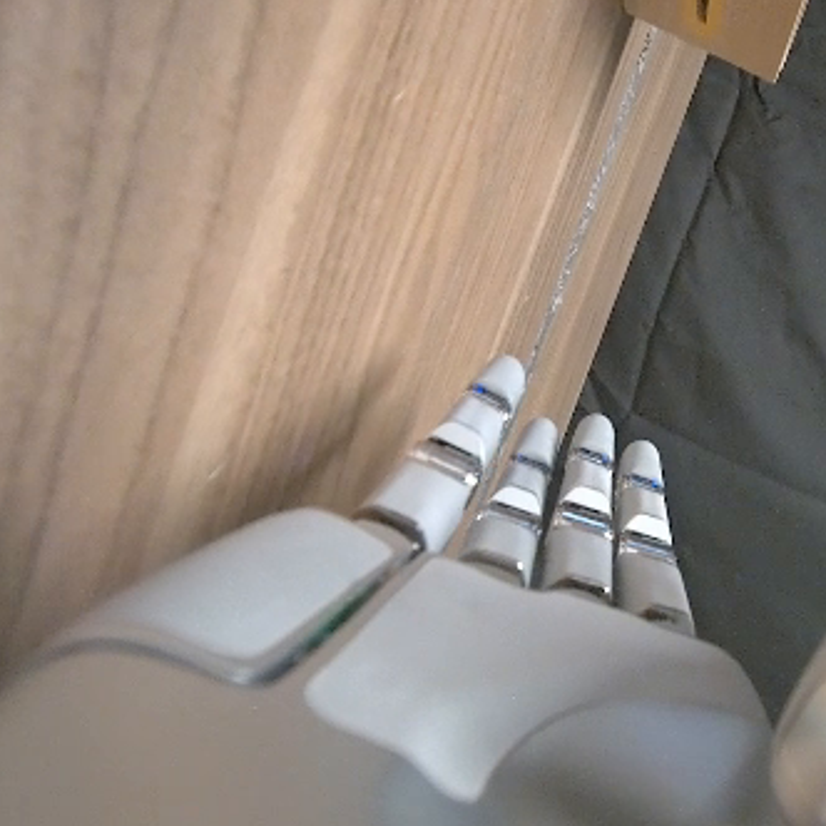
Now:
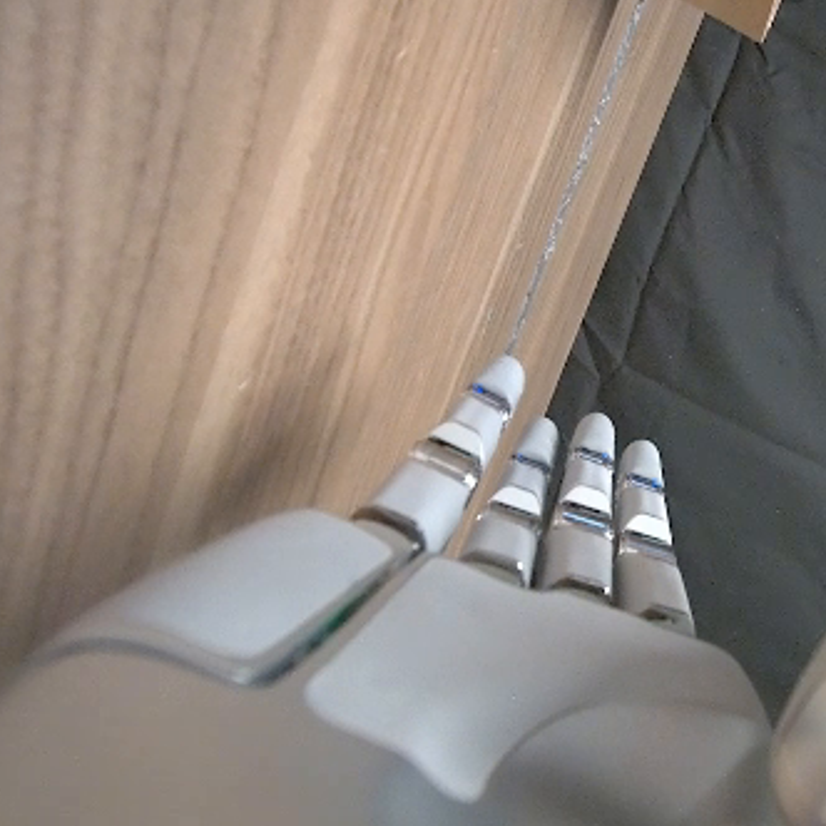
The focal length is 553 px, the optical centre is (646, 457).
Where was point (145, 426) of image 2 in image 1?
[86, 534]
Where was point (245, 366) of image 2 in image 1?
[216, 451]
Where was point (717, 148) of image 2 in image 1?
[721, 194]
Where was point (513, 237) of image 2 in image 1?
[520, 290]
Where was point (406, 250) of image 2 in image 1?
[406, 308]
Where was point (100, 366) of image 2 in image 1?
[22, 469]
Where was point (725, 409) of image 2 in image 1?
[738, 454]
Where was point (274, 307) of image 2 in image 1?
[252, 381]
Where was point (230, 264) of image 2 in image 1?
[195, 336]
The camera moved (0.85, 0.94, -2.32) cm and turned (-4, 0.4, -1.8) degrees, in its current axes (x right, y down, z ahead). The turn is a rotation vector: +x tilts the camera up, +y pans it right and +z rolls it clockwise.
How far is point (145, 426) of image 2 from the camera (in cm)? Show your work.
Match in image 1: (86, 534)
Lens distortion: small
With the camera's turn undone = (86, 534) rotated by (4, -0.4, 1.8) degrees = (80, 478)
Parallax in x = 80 − 145 = -65 px
Pixels from centre = 80 − 646 = -566 px
Depth = (focal length × move right − pixels from centre × move ahead) ÷ parallax = (553 × 0.85 − (-566) × (-2.32)) ÷ (-65) = (470.05 − 1313.12) ÷ (-65) = -843.07 ÷ (-65) = 13.0 cm
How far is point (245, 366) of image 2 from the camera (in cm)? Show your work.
Match in image 1: (216, 451)
Lens distortion: small
With the camera's turn undone = (216, 451) rotated by (4, -0.4, 1.8) degrees = (209, 398)
Parallax in x = 209 − 245 = -36 px
Pixels from centre = 209 − 646 = -437 px
Depth = (focal length × move right − pixels from centre × move ahead) ÷ parallax = (553 × 0.85 − (-437) × (-2.32)) ÷ (-36) = (470.05 − 1013.84) ÷ (-36) = -543.79 ÷ (-36) = 15.1 cm
